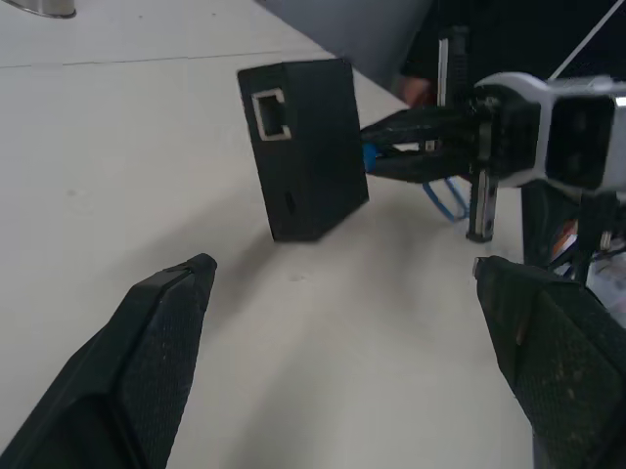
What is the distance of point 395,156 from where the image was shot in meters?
0.190

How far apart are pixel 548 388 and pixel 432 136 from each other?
152 mm

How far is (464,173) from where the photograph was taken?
0.210m

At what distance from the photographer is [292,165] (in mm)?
135

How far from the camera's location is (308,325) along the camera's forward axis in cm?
20.3

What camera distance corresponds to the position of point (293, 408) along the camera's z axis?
0.550 feet

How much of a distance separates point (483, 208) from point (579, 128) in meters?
0.058

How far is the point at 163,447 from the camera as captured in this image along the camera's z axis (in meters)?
0.069

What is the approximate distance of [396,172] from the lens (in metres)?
0.191

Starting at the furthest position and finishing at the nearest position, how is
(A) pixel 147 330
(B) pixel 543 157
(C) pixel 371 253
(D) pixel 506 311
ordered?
(C) pixel 371 253 > (B) pixel 543 157 > (D) pixel 506 311 > (A) pixel 147 330

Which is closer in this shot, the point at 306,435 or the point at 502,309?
the point at 502,309

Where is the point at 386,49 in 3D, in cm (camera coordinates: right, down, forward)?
(16.2, -41.2, 84.0)

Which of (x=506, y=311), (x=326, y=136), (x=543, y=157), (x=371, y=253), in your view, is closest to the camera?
(x=506, y=311)

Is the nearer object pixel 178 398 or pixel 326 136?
pixel 178 398

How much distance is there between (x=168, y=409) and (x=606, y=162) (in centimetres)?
18.6

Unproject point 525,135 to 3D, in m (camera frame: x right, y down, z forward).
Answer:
(0.106, -0.051, 0.191)

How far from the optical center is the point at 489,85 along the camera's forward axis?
0.658 ft

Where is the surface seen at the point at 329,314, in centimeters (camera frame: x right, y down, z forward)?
(0.9, 4.3, 21.5)

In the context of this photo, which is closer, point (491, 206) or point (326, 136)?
point (326, 136)

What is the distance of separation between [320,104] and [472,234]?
0.422ft

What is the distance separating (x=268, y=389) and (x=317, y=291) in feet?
0.226

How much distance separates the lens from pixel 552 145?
185mm

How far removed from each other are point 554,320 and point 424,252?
0.240m
